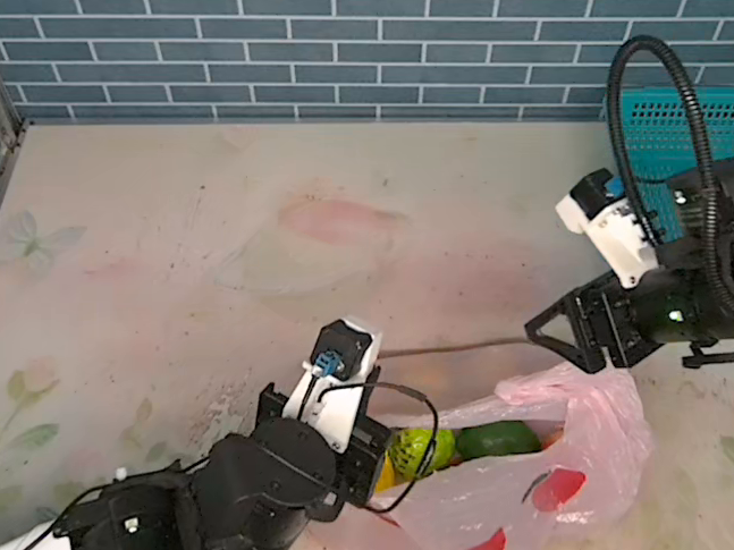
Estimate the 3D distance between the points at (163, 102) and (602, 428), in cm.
80.3
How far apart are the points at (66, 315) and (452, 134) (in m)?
0.586
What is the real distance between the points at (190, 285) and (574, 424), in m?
0.521
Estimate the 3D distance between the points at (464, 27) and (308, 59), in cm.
22.7
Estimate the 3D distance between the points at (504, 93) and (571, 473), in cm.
64.2
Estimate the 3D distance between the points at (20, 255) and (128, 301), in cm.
16.9
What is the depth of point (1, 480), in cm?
90.1
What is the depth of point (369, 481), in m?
0.603
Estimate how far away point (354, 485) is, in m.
0.613
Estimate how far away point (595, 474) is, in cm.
75.4
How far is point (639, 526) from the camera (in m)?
0.869
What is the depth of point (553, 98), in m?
1.257
